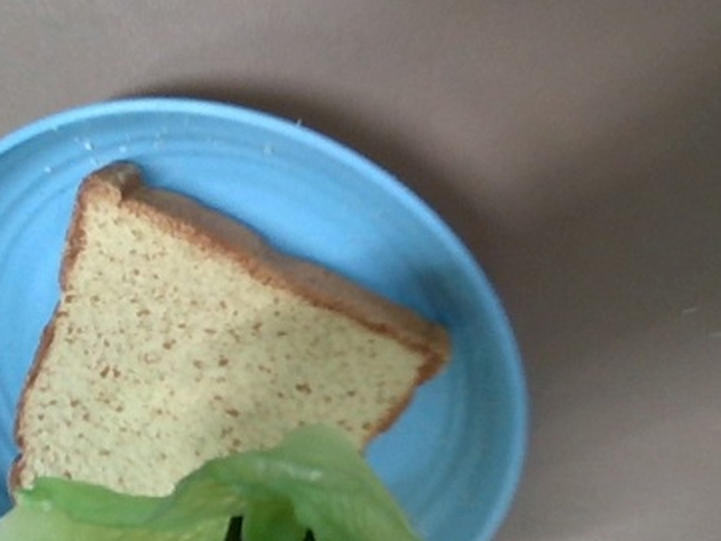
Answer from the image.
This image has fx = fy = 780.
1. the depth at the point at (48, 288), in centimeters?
about 24.9 centimeters
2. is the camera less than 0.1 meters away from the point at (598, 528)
no
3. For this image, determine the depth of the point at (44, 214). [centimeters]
about 23.4 centimeters
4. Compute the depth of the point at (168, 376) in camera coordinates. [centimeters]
about 23.0 centimeters
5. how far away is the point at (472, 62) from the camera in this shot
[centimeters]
about 21.5 centimeters
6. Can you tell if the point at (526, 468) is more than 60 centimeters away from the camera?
no
